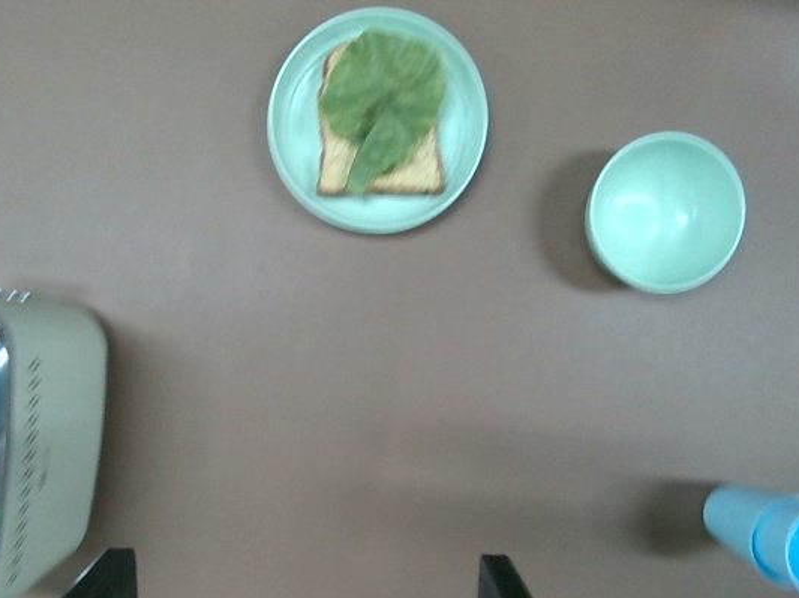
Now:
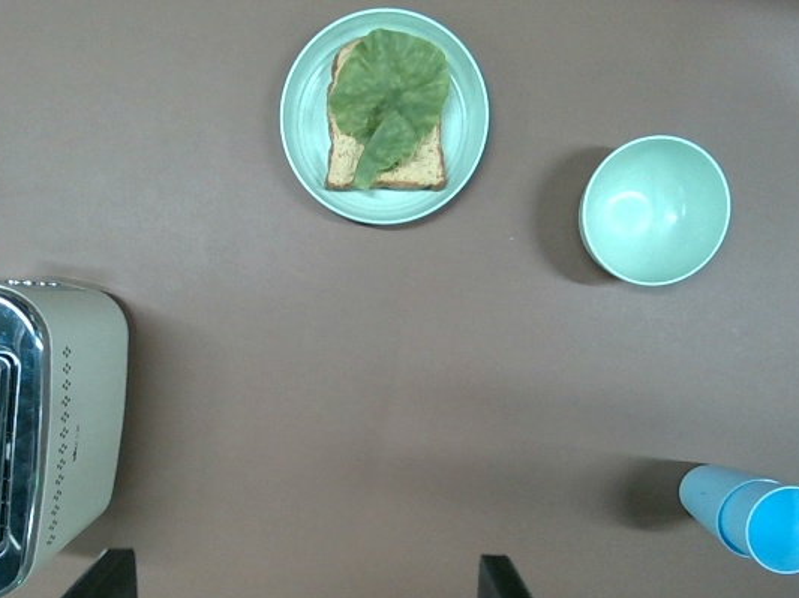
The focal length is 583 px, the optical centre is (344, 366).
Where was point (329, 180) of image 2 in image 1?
[320, 186]
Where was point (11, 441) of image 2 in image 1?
out of view
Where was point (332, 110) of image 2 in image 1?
[323, 112]
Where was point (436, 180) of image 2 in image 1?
[434, 184]
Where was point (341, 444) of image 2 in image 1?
[336, 468]
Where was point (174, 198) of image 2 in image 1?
[157, 208]
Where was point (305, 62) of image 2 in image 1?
[294, 64]
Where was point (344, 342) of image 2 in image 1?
[338, 358]
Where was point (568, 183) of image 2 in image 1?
[573, 187]
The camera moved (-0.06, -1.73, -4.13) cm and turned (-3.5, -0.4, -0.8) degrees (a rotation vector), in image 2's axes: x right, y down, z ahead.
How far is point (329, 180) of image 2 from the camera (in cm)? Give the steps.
Same point in image 1: (320, 186)
Lens distortion: small
Without the rotation = (320, 186) rotated by (3.5, 0.4, 0.8) degrees = (326, 146)
Disparity in y = 146 - 180 = -34 px
Pixels from centre = 146 - 366 = -220 px
Depth = (focal length · move down - pixels from centre · move ahead) / disparity = (583 · (-1.73) - (-220) · (-4.13)) / (-34) = (-1008.59 - 908.6) / (-34) = -1917.19 / (-34) = 56.4 cm
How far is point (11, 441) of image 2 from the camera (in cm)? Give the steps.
Same point in image 1: out of view, so can't triangulate
Depth ≈ 44.3 cm
